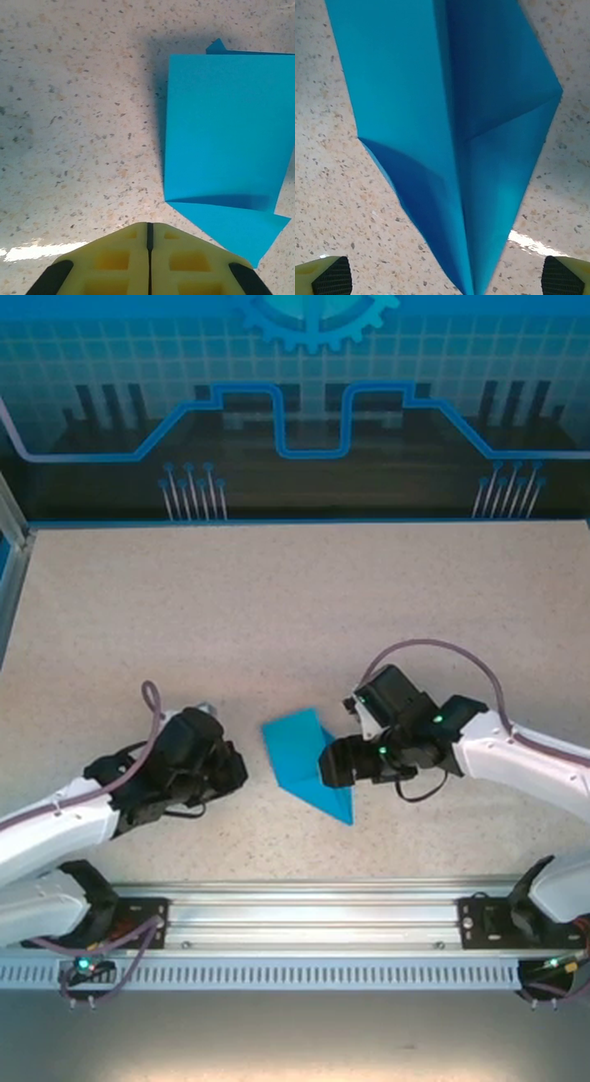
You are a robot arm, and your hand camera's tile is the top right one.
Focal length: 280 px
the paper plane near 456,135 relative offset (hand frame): right 0.006 meters, up 0.023 meters, forward 0.067 meters
